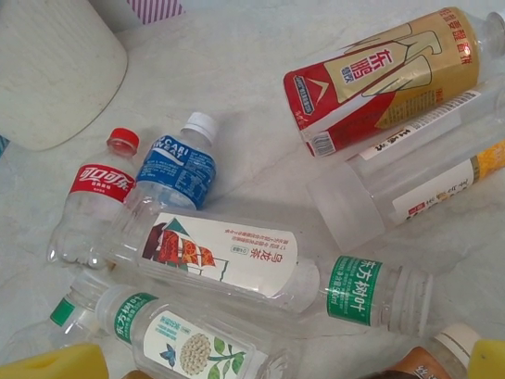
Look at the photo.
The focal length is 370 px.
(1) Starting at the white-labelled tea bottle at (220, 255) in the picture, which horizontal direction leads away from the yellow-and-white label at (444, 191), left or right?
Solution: left
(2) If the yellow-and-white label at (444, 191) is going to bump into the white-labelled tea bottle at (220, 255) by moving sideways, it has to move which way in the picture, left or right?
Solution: left
